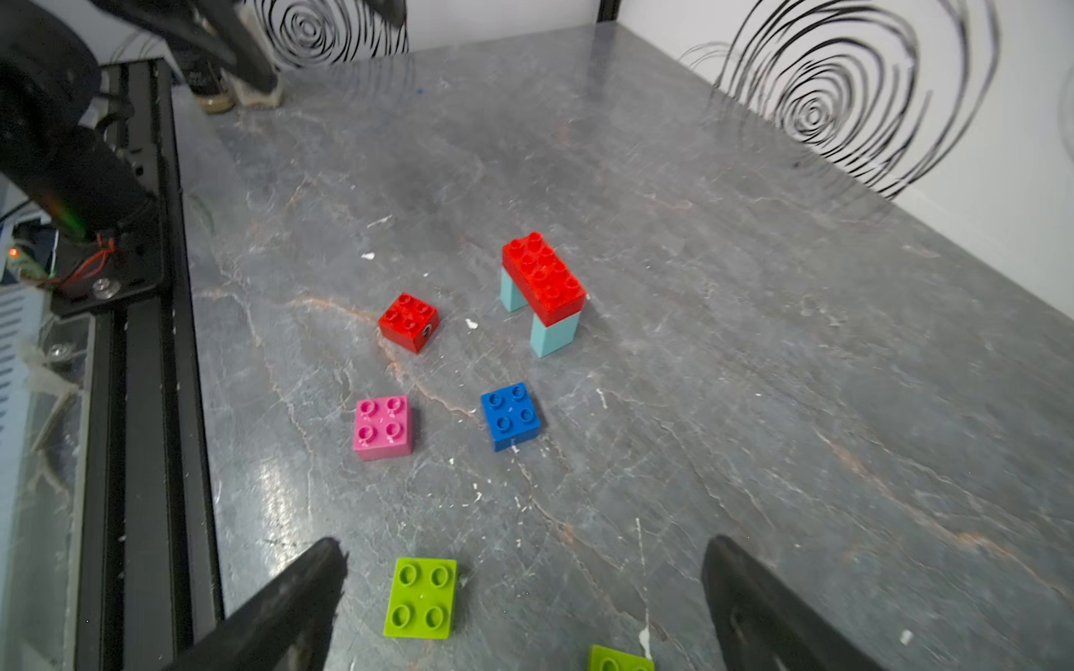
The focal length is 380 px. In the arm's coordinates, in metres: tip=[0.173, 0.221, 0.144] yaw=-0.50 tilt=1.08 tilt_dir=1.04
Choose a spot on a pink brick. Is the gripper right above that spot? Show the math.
Pink brick: at (382, 420)
Going straight down, the gripper lands at: (513, 586)
Error right in the picture ≈ -0.086 m
Error up in the picture ≈ 0.082 m
Picture right, in the arm's axes = (cos(yaw), sin(yaw)) = (cos(-0.50), sin(-0.50)) = (0.878, -0.479)
Picture up, in the arm's axes = (-sin(yaw), cos(yaw)) = (0.479, 0.878)
Move = error right · picture right + error up · picture up = -0.086 · (0.878, -0.479) + 0.082 · (0.479, 0.878) = (-0.036, 0.113) m
Target = tip + move = (0.173, 0.221) + (-0.036, 0.113) = (0.137, 0.334) m
Distance to move = √((-0.036)² + 0.113²) = 0.119 m
Lined up (within 0.02 m)? 0.119 ≥ 0.02, so no
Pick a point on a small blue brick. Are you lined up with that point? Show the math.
Small blue brick: at (509, 409)
Going straight down, the gripper lands at: (513, 586)
Error right in the picture ≈ -0.006 m
Error up in the picture ≈ 0.092 m
Picture right, in the arm's axes = (cos(yaw), sin(yaw)) = (cos(-0.50), sin(-0.50)) = (0.878, -0.479)
Picture up, in the arm's axes = (-sin(yaw), cos(yaw)) = (0.479, 0.878)
Move = error right · picture right + error up · picture up = -0.006 · (0.878, -0.479) + 0.092 · (0.479, 0.878) = (0.039, 0.084) m
Target = tip + move = (0.173, 0.221) + (0.039, 0.084) = (0.212, 0.305) m
Distance to move = √(0.039² + 0.084²) = 0.093 m
Lined up (within 0.02 m)? 0.093 ≥ 0.02, so no
